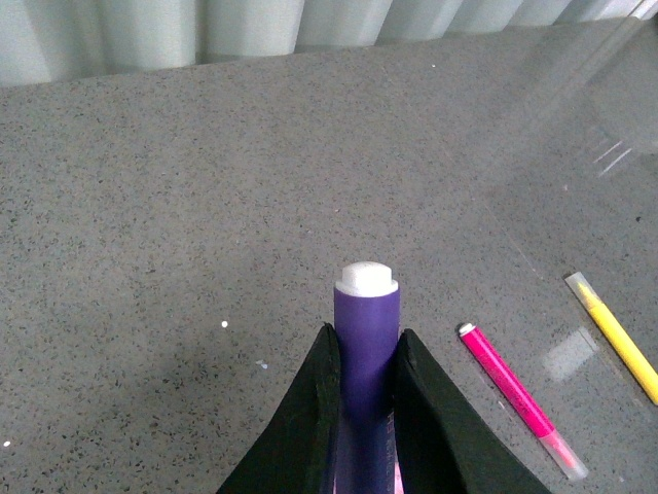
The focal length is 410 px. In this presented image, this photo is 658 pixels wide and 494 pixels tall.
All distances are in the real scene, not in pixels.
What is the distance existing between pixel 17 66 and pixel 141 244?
0.627ft

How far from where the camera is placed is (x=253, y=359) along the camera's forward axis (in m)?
0.28

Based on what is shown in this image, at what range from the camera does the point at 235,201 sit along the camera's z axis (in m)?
0.34

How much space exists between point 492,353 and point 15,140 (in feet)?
1.34

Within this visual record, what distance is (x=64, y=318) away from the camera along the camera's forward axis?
10.37 inches

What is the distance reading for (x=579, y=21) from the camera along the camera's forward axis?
0.74 meters

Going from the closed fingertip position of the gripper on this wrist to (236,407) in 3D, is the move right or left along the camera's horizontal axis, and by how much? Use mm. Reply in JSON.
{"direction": "left", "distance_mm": 68}

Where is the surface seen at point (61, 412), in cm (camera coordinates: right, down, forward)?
(-15.6, 9.3, 23.6)

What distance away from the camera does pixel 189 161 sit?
0.35 meters

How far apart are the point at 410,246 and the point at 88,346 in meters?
0.26

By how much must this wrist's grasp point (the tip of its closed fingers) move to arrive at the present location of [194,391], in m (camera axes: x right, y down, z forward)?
(-0.094, 0.067, 0.158)

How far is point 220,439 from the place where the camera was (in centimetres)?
24.9

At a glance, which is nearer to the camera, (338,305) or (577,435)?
(338,305)

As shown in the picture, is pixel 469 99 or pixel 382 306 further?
pixel 469 99

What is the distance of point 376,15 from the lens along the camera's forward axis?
479 mm

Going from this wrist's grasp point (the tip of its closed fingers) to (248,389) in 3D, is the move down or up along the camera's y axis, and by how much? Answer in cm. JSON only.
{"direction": "down", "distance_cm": 6.8}

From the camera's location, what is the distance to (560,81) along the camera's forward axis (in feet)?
1.99

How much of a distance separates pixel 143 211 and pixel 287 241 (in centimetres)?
11.4

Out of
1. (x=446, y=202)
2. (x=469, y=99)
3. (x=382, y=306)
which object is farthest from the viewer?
(x=469, y=99)

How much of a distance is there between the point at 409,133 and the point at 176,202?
25.5 centimetres

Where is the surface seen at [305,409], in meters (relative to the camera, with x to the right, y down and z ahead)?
(-0.004, 0.027, 0.072)

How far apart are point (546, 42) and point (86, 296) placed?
749 millimetres

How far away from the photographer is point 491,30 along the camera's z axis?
634 mm

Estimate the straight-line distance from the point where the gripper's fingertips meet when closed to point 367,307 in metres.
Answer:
0.01

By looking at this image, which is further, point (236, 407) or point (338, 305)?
point (236, 407)

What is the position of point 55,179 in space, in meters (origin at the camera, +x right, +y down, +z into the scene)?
(-0.212, -0.057, 0.315)

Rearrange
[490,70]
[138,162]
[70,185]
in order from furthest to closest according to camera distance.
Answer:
[490,70] > [138,162] > [70,185]
